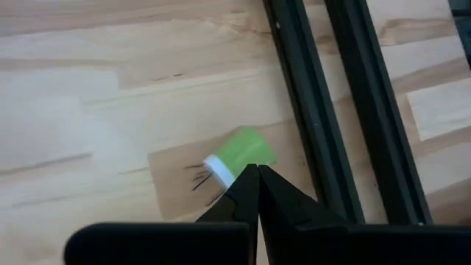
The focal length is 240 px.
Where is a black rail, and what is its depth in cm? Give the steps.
Location: (316, 110)
Edges: (295, 116), (332, 106)
Apparent size = sqrt((332 - 295)^2 + (116 - 106)^2) = 38 px
True size: about 2.6 cm
Distance from the camera = focal length * true size / apparent size = 240 * 2.6 / 38 = 16.4 cm
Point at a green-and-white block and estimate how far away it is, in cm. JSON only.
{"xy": [237, 154], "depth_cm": 15.6}
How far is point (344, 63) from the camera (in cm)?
18.9
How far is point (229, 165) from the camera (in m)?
0.153
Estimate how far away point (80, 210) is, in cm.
13.7
